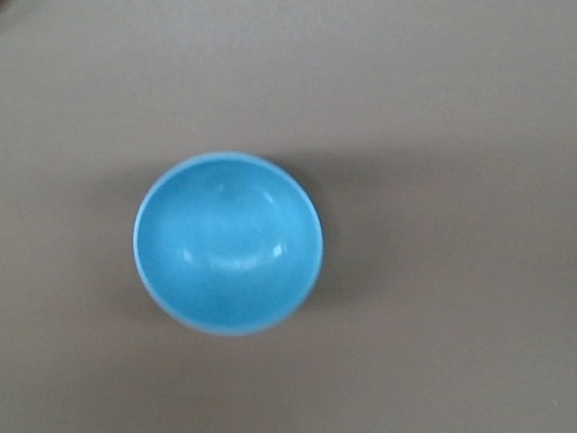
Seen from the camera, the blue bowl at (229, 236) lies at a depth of 44 cm.
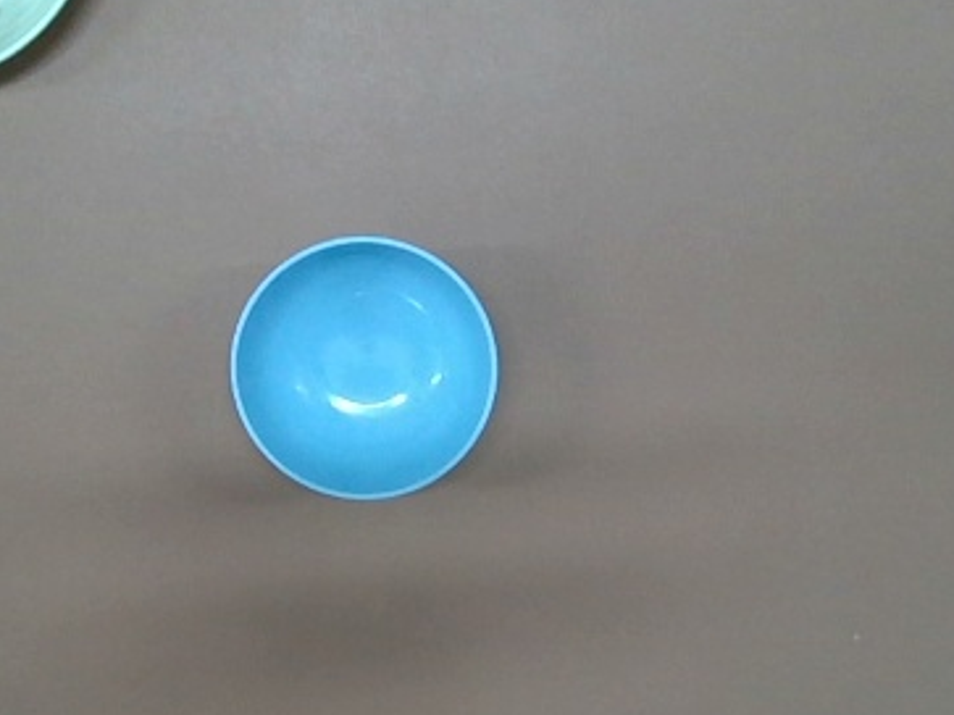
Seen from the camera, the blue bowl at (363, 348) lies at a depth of 55 cm.
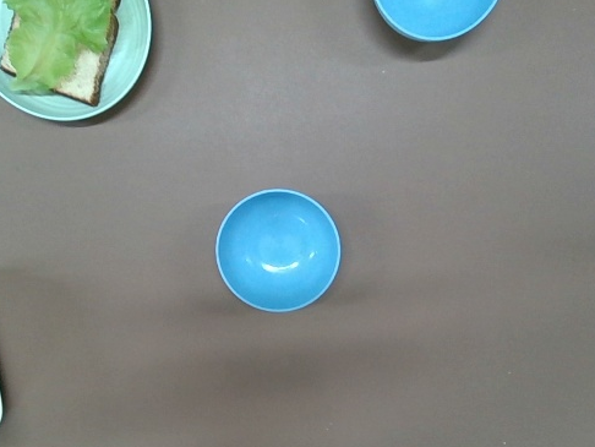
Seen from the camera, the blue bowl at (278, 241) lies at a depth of 55 cm.
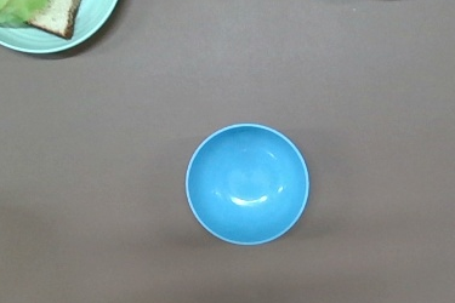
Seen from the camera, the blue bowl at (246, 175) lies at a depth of 55 cm.
